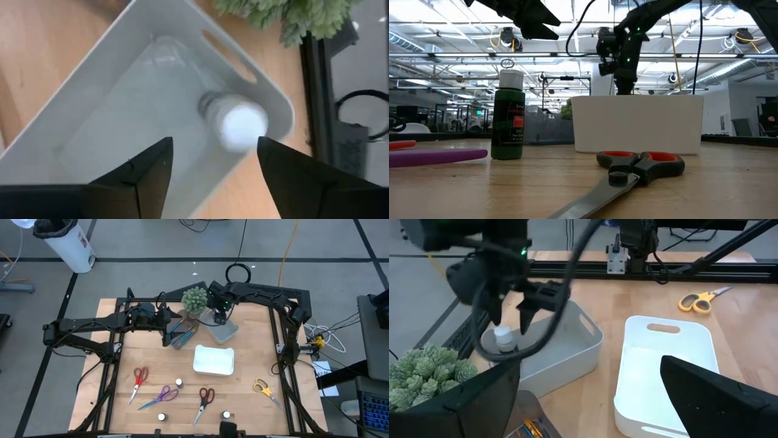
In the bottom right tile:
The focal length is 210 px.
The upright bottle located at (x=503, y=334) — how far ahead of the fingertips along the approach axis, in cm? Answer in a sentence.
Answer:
Along the tool axis, the upright bottle located at (x=503, y=334) sits beyond the tool tip by 23.6 cm.
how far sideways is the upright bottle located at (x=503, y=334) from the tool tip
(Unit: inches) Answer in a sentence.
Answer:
I need to move sideways to line up with the upright bottle located at (x=503, y=334), and the move is 4.8 in left.
